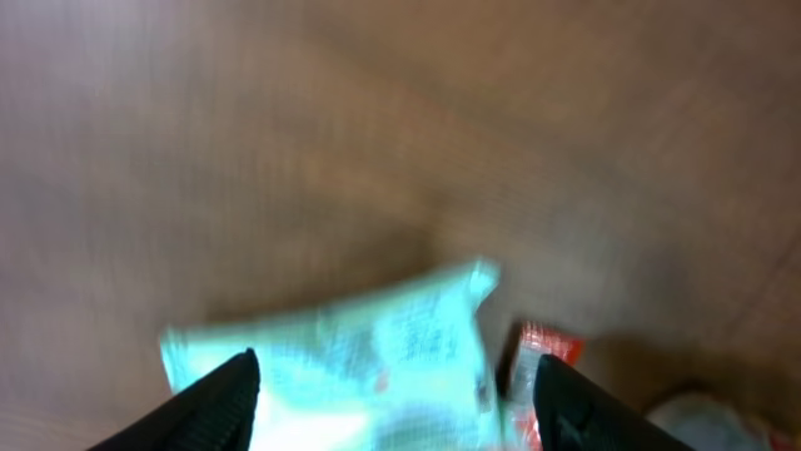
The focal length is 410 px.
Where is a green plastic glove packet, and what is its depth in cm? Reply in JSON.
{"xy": [379, 382], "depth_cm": 17.3}
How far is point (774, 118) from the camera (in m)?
0.171
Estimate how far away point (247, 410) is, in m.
0.088
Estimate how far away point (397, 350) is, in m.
0.171
